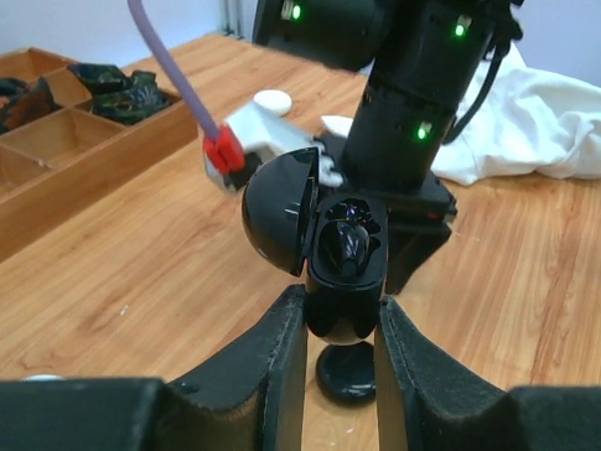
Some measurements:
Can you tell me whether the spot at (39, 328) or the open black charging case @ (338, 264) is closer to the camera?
open black charging case @ (338, 264)

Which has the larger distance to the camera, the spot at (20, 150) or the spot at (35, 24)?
spot at (35, 24)

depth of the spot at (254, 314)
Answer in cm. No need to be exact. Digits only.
37

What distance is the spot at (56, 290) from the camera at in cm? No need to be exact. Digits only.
39

